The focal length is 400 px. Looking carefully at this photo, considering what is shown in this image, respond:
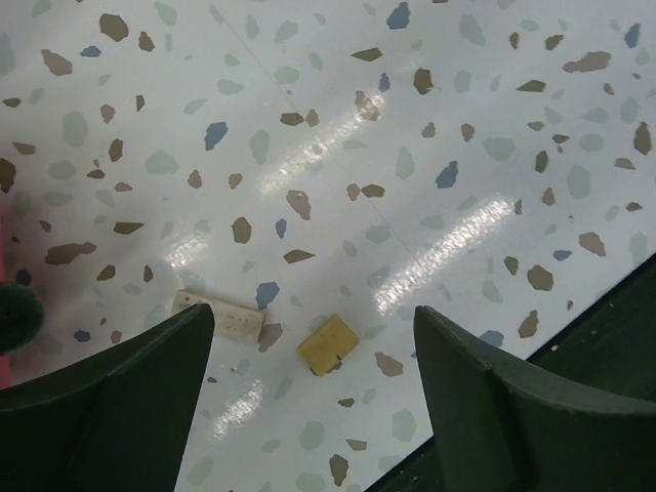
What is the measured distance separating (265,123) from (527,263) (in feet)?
0.612

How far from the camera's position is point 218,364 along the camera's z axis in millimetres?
248

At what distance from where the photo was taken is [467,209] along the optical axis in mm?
251

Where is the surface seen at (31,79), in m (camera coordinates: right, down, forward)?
(-0.183, -0.103, 0.239)

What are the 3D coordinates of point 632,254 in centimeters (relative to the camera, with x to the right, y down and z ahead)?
(19.3, 0.3, 25.6)

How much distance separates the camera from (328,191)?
247 millimetres

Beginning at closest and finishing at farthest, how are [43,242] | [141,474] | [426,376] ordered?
[141,474] → [426,376] → [43,242]

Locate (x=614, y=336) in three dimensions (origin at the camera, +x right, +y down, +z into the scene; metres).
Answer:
(0.180, 0.056, 0.254)

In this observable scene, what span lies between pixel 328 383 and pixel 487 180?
0.533 ft

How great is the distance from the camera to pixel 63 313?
9.59 inches

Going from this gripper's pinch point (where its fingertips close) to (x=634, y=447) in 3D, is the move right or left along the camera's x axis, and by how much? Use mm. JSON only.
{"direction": "right", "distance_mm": 44}

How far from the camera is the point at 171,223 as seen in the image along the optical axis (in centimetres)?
24.4

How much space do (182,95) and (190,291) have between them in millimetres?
120

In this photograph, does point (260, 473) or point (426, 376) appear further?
point (260, 473)

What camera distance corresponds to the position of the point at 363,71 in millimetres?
246

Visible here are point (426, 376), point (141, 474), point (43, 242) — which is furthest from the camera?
point (43, 242)

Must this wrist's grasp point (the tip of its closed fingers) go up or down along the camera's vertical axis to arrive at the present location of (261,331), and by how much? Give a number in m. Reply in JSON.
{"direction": "down", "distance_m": 0.027}

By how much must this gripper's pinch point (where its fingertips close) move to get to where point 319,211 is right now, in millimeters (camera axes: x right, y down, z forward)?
(-1, -48, 99)

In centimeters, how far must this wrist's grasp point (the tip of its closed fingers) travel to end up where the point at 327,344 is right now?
9.6

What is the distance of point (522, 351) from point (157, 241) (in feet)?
0.788

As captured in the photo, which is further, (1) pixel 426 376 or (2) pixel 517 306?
(2) pixel 517 306

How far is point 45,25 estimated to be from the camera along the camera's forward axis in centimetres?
23.8

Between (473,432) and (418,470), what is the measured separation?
194 mm

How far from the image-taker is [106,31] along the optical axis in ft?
0.785

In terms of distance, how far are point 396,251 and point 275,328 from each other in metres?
0.089

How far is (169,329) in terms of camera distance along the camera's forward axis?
0.114 m
